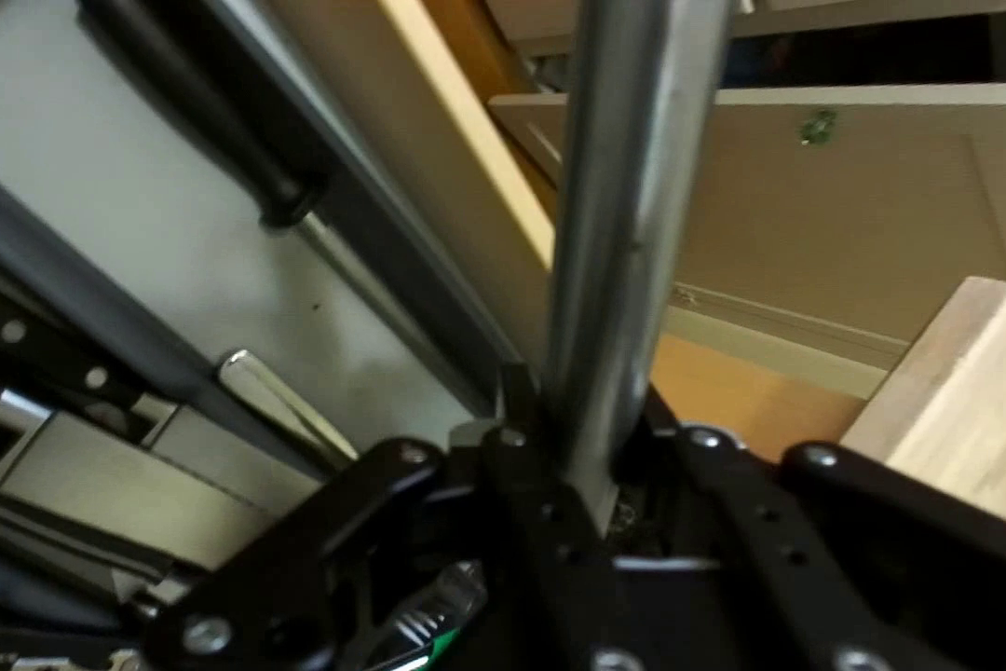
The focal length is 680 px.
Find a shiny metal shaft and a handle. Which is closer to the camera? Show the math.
Shiny metal shaft: pixel (649, 40), depth ≈ 9.5 cm
Handle: pixel (157, 52), depth ≈ 24.9 cm
Comparison: 9.5 < 24.9
Answer: shiny metal shaft
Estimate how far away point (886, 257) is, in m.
0.804
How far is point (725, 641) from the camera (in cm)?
8.3
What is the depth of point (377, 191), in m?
0.297
